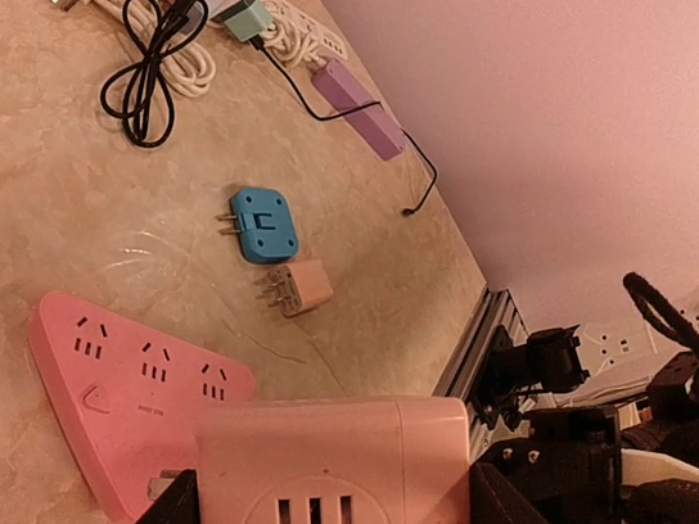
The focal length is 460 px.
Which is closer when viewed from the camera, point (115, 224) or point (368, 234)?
point (115, 224)

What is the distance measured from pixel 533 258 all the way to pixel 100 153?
70.3cm

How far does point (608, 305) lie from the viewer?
2.400ft

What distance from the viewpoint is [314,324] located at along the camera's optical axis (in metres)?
0.403

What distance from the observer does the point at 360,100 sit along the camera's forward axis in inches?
22.50

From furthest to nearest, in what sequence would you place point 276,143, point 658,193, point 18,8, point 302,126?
1. point 658,193
2. point 302,126
3. point 276,143
4. point 18,8

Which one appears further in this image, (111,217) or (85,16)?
(85,16)

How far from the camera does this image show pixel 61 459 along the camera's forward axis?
8.00 inches

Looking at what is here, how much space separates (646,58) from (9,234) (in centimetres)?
80.4

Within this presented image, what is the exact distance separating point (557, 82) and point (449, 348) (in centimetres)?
45.2

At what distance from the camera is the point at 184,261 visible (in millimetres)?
322

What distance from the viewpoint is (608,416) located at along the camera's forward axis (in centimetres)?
18.5

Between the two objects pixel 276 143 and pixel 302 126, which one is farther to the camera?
pixel 302 126

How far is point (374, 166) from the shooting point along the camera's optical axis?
599mm

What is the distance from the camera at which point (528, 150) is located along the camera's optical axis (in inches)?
27.72

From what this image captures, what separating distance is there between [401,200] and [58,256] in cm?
45.9

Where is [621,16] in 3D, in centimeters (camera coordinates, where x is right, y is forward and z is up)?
(42.6, 54.7, 38.0)

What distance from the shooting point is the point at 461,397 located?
55.5cm

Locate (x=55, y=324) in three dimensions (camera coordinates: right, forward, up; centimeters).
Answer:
(-15.5, 20.4, -3.3)

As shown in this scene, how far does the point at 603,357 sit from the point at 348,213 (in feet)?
1.251

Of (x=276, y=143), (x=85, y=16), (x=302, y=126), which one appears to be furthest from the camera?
(x=302, y=126)

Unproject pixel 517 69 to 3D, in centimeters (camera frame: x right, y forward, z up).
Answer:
(27.6, 66.4, 31.2)

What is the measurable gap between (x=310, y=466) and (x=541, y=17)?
2.465 ft
